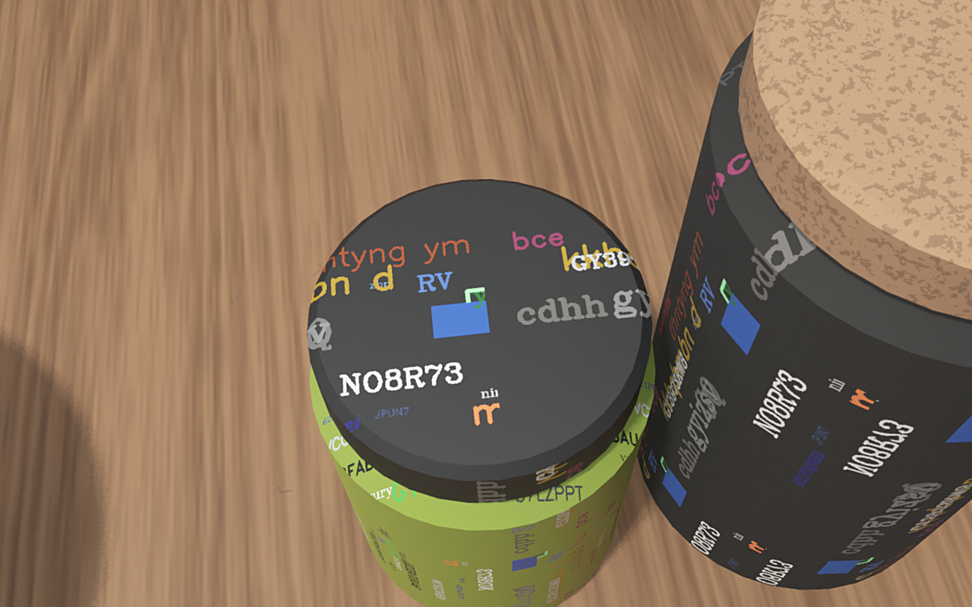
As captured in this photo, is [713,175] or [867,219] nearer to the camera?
[867,219]

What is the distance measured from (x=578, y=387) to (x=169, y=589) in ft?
0.458

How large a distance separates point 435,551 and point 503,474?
39mm

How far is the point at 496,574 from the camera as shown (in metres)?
0.204

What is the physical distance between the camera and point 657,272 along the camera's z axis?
297mm

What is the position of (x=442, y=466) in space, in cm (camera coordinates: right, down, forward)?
(-0.7, 2.7, 16.4)

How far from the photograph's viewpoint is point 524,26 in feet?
1.144

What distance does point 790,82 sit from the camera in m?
0.141

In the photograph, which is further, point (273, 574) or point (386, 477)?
point (273, 574)

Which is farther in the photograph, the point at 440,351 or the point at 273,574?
the point at 273,574

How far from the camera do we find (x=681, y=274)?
190 mm

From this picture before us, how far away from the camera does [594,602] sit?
0.818ft

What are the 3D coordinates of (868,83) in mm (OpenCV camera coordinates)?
(54, -31, 141)

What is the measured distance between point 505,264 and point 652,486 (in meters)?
0.096

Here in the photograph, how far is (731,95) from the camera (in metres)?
0.163

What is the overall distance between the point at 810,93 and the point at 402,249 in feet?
0.256

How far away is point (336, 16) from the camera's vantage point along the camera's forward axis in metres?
0.353
